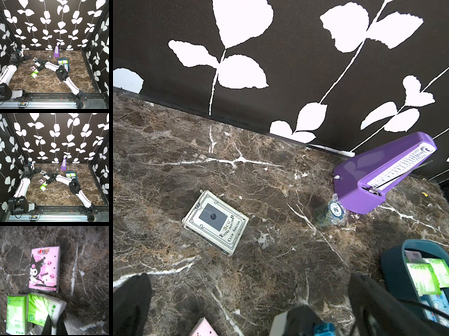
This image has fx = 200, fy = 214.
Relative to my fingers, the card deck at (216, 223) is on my left.
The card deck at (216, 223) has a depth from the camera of 32.5 centimeters.
